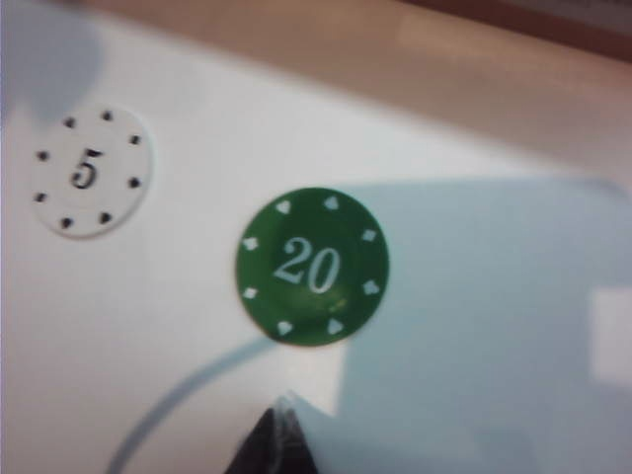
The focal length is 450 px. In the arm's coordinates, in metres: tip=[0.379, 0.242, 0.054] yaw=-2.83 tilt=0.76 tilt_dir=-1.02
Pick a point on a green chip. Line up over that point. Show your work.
Green chip: pixel (312, 256)
Going straight down, the gripper lands at: (295, 400)
Gap right in the picture ≈ 0.003 m
Gap up in the picture ≈ 0.034 m
Picture right, in the arm's axes = (cos(yaw), sin(yaw)) = (cos(-2.83), sin(-2.83)) = (-0.952, -0.307)
Picture up, in the arm's axes = (-sin(yaw), cos(yaw)) = (0.307, -0.952)
Move = gap right · picture right + gap up · picture up = 0.003 · (-0.952, -0.307) + 0.034 · (0.307, -0.952) = (0.008, -0.033) m
New position = tip + move = (0.379, 0.242) + (0.008, -0.033) = (0.387, 0.209) m
Distance to move = √(0.008² + (-0.033)²) = 0.034 m
Lined up before moving (within 0.02 m)? 0.034 ≥ 0.02, so no
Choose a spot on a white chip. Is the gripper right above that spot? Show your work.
White chip: pixel (93, 163)
Going straight down, the gripper lands at: (295, 400)
Gap right in the picture ≈ -0.061 m
Gap up in the picture ≈ 0.061 m
Picture right, in the arm's axes = (cos(yaw), sin(yaw)) = (cos(-2.83), sin(-2.83)) = (-0.952, -0.307)
Picture up, in the arm's axes = (-sin(yaw), cos(yaw)) = (0.307, -0.952)
Move = gap right · picture right + gap up · picture up = -0.061 · (-0.952, -0.307) + 0.061 · (0.307, -0.952) = (0.077, -0.039) m
New position = tip + move = (0.379, 0.242) + (0.077, -0.039) = (0.456, 0.203) m
Distance to move = √(0.077² + (-0.039)²) = 0.086 m
Lined up (within 0.02 m)? 0.086 ≥ 0.02, so no
